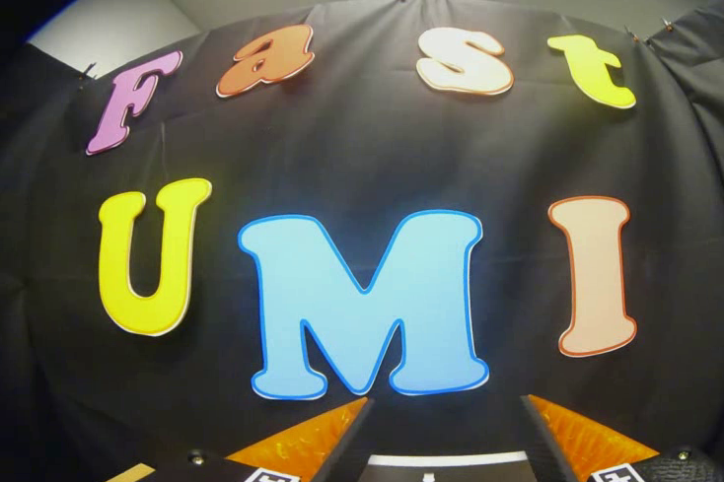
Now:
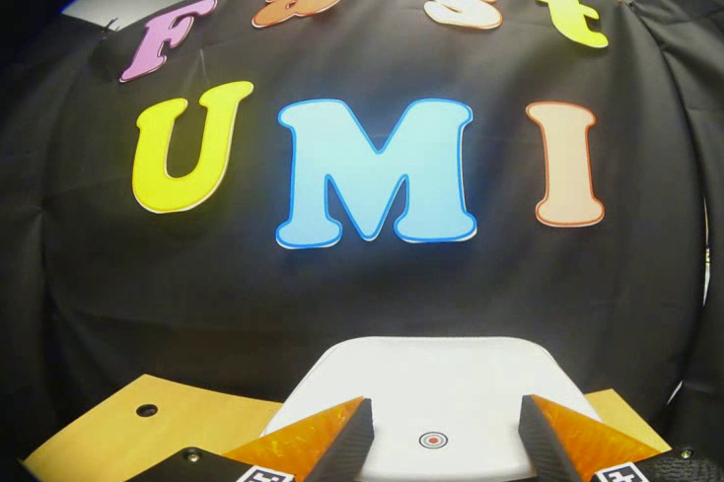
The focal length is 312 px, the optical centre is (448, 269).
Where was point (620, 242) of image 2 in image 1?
[651, 356]
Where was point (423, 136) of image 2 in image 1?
[421, 264]
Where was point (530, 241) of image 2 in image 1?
[551, 375]
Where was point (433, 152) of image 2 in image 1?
[433, 286]
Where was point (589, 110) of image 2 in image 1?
[622, 202]
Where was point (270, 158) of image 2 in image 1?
[236, 290]
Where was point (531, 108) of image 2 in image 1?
[554, 210]
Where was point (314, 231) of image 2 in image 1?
[294, 383]
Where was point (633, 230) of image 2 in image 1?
[665, 340]
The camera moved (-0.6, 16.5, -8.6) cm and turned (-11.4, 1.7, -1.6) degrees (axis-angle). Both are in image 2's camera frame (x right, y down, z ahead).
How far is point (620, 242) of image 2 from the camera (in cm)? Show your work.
Same point in image 1: (651, 356)
Lens distortion: too large to triangulate
Depth by eye ~ 59.0 cm
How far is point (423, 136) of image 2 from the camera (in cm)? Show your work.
Same point in image 1: (421, 264)
Lens distortion: too large to triangulate
Depth by eye ~ 50.3 cm
